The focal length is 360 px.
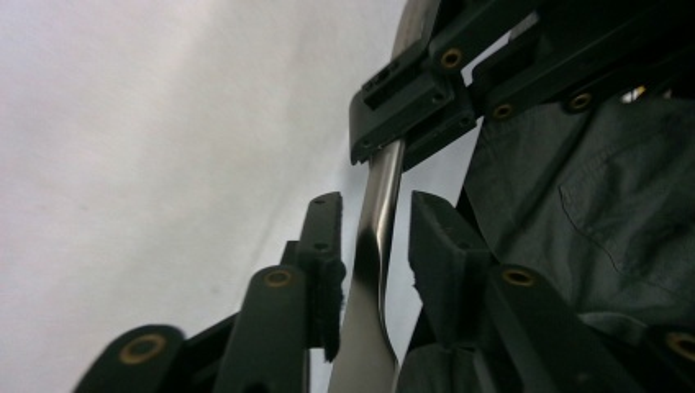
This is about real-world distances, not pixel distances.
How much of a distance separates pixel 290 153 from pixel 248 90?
32 millimetres

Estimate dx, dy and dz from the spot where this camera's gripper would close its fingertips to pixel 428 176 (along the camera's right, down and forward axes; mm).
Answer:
(29, -17, 57)

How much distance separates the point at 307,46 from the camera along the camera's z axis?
0.158 m

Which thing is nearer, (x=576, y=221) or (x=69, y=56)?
(x=69, y=56)

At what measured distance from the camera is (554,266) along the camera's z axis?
0.760ft

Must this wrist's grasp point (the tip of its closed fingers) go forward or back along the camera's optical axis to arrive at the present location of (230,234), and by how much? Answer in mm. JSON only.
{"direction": "forward", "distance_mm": 30}

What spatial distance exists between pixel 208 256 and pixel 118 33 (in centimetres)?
9.4

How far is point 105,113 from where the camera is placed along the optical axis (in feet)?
0.442

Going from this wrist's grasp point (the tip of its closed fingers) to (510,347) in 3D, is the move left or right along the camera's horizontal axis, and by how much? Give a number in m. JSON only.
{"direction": "right", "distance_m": 0.017}

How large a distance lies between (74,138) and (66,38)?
0.125 feet

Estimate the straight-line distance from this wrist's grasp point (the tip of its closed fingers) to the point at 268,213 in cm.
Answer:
5.5

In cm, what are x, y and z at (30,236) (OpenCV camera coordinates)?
(-11.3, 1.4, 12.6)

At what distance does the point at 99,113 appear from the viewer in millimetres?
134

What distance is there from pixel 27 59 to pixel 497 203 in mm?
250

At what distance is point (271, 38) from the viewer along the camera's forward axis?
154 mm

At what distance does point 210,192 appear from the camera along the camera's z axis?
143mm

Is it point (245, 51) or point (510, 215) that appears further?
point (510, 215)

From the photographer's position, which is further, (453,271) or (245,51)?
(245,51)

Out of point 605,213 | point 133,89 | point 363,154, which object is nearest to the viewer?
point 363,154

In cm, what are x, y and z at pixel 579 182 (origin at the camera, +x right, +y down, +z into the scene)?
(15.7, -1.0, 23.8)

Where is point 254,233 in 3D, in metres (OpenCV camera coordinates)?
(-0.038, 0.015, 0.147)

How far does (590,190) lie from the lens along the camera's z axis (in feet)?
0.774

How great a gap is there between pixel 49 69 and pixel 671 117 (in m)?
0.341

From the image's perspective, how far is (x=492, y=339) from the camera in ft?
0.226

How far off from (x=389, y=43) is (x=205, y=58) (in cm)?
8.4

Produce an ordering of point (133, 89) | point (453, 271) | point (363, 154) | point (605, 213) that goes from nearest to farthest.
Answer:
point (453, 271)
point (363, 154)
point (133, 89)
point (605, 213)

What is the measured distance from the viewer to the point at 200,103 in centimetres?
14.4
